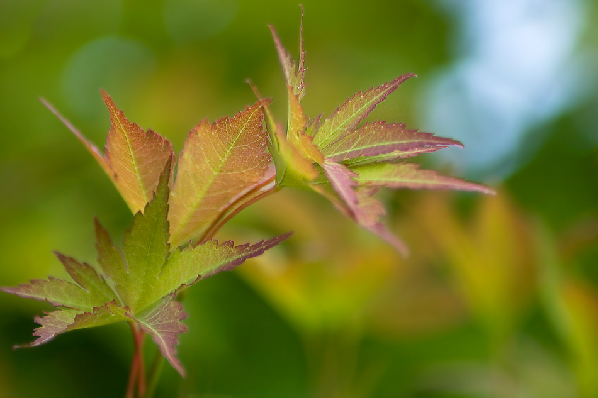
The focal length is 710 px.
What is the distance between the camera and the orange-tinted leaf at pixel column 216, row 171, in centimetres?
11.5 cm
How far away from the viewer does the young maple leaf at pixel column 351, row 150 sit, in centimetres?
11.3 cm
Determine whether the point at column 229, row 166 is located at a distance greater than 6.8 cm from the camera. (Y/N)
Y
How much distance lies between the orange-tinted leaf at pixel column 216, row 171 and the young maple leaf at pixel column 351, row 150, point to point, in centimetres?
2.2 cm
How far is the point at column 218, row 190 from where the picture was taken, in centimetres?
11.6 cm
Give the depth of the point at column 389, row 157 relative to the camera. (in centimetres)
11.3 cm
Estimate depth: the point at column 135, row 264. (in centimetres)
10.7 cm
